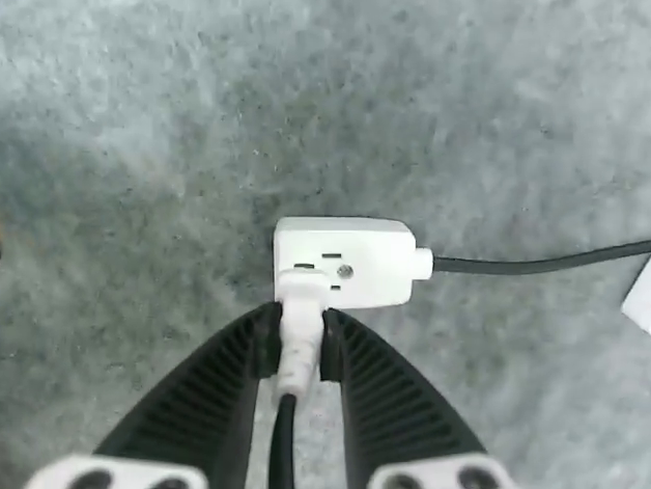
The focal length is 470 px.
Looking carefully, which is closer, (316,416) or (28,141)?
(28,141)

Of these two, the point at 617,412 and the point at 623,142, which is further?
the point at 617,412

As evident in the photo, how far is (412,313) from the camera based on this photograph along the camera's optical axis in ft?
0.618

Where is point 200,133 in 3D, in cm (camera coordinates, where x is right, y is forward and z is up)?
(-4.3, 16.4, 3.9)

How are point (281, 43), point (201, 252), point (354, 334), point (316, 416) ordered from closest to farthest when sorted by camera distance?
point (354, 334)
point (281, 43)
point (201, 252)
point (316, 416)

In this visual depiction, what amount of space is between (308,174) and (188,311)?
2.86 inches

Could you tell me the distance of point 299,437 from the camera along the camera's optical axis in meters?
0.208

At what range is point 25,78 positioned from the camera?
0.516 ft

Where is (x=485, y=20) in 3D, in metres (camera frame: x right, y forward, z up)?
(0.053, 0.156, 0.075)

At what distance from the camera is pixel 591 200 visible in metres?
0.176

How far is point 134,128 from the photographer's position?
0.536 ft

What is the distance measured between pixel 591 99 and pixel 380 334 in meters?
0.117

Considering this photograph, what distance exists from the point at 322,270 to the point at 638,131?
126 millimetres

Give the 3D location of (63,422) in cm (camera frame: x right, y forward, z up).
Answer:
(-11.3, 20.4, -7.6)

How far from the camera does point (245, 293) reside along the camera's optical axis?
18.4 cm

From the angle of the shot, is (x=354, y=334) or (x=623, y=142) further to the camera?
(x=623, y=142)

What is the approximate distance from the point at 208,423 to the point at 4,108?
5.41 inches

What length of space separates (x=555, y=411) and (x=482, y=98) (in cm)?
14.0

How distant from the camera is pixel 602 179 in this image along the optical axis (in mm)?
174

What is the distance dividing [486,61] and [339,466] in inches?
7.04

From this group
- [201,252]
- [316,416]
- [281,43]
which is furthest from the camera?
[316,416]

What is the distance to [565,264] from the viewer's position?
183mm

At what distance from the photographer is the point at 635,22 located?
15.8cm
